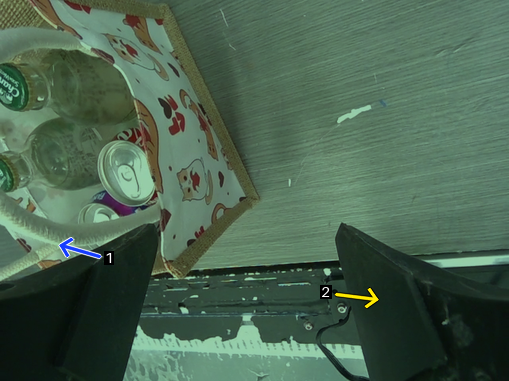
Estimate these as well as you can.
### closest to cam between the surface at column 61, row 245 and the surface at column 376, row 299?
the surface at column 376, row 299

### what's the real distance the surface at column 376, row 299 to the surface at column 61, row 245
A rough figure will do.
125 mm

